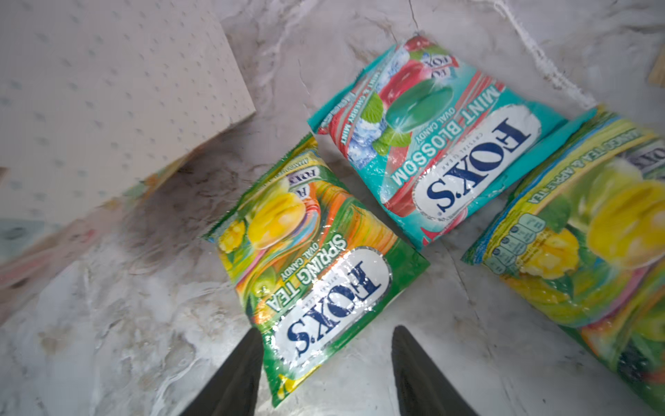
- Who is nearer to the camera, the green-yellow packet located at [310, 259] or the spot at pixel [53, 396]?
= green-yellow packet located at [310, 259]
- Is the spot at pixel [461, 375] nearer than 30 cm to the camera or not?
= yes
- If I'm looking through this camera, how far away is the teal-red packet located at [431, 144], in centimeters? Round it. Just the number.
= 17
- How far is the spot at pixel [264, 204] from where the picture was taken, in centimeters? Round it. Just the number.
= 19
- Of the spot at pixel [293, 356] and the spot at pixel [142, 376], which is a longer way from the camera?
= spot at pixel [142, 376]
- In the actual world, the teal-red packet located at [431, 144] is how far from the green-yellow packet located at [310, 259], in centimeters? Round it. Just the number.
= 12
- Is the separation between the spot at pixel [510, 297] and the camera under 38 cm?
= yes
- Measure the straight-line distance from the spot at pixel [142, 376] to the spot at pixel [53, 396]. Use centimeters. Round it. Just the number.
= 12
